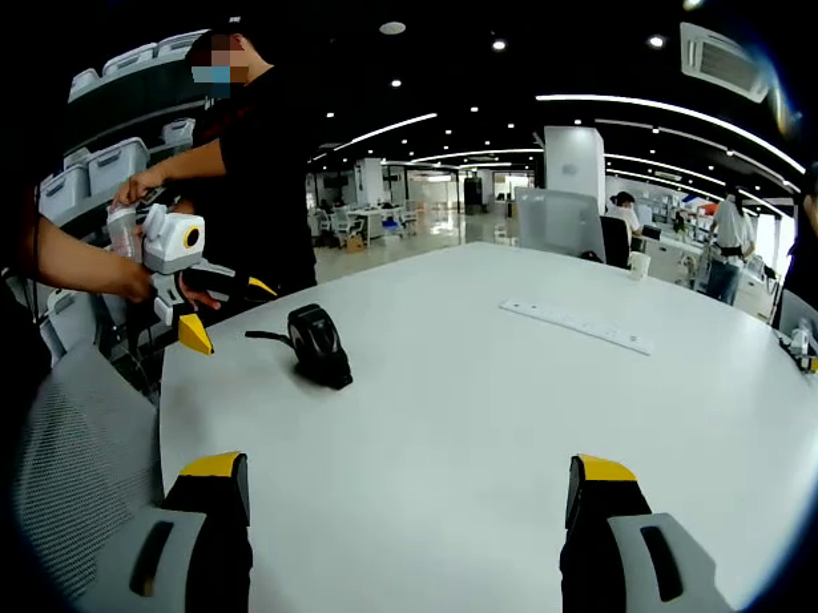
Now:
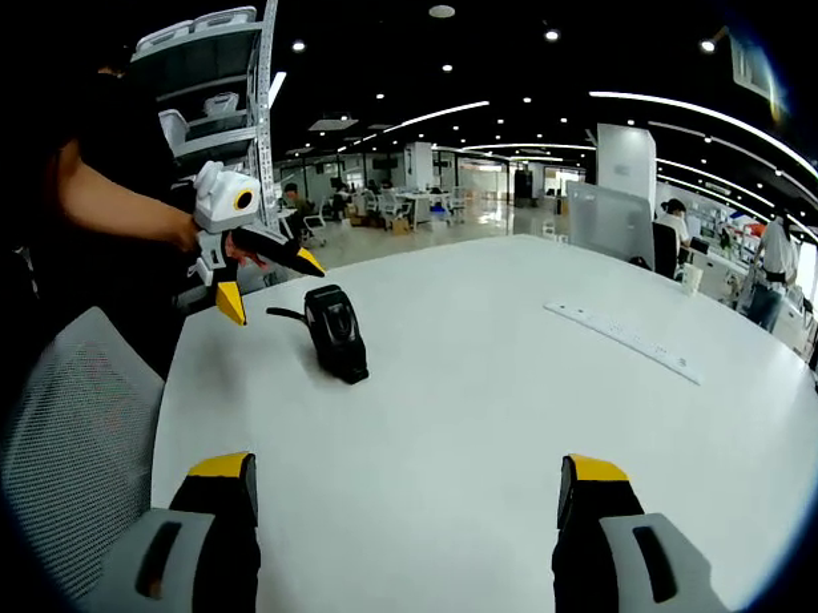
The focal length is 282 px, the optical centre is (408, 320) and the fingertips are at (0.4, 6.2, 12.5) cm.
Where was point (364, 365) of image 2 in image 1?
[348, 372]
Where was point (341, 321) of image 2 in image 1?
[325, 334]
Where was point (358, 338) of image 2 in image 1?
[340, 349]
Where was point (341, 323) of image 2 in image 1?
[326, 337]
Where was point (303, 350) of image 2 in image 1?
[288, 364]
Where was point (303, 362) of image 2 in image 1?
[290, 375]
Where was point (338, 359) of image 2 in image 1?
[323, 369]
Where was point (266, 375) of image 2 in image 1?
[257, 391]
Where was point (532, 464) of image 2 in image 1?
[516, 459]
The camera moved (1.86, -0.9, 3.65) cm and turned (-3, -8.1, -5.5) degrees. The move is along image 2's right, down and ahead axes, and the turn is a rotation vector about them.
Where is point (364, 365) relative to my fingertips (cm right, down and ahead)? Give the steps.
Match in image 1: (348, 372)
Lens distortion: small
With the camera's turn undone = (348, 372) rotated by (3, 8.1, 5.5) degrees = (385, 352)
Disparity in x = 385 - 364 = 21 px
Pixels from centre = 385 - 408 = -23 px
Depth = (focal length * move right - pixels from centre * move ahead) / disparity = (282 * 1.86 - (-23) * 3.65) / 21 = (524.52 - (-83.95)) / 21 = 608.47 / 21 = 29.0 cm
Right of the camera = (x - centre x) * depth / focal length = (364 - 408) * 29.0 / 282 = -4.5 cm
Down from the camera = (y - centre y) * depth / focal length = (365 - 320) * 29.0 / 282 = 4.6 cm
Offset = (right, down, depth) - fingertips = (-4.5, 4.6, 29.0) - (0.4, 6.2, 12.5) = (-4.9, -1.6, 16.5) cm
Between the fingers? no
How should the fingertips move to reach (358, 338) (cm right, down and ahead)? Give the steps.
Match in image 1: (340, 349)
Lens distortion: small
With the camera's turn undone = (340, 349) rotated by (3, 8.1, 5.5) degrees = (379, 329)
Disparity in x = 379 - 358 = 21 px
Pixels from centre = 379 - 408 = -29 px
Depth = (focal length * move right - pixels from centre * move ahead) / disparity = (282 * 1.86 - (-29) * 3.65) / 21 = (524.52 - (-105.85)) / 21 = 630.37 / 21 = 30.0 cm
Right of the camera = (x - centre x) * depth / focal length = (358 - 408) * 30.0 / 282 = -5.3 cm
Down from the camera = (y - centre y) * depth / focal length = (338 - 320) * 30.0 / 282 = 1.9 cm
Offset = (right, down, depth) - fingertips = (-5.3, 1.9, 30.0) - (0.4, 6.2, 12.5) = (-5.7, -4.3, 17.5) cm
Between the fingers? no
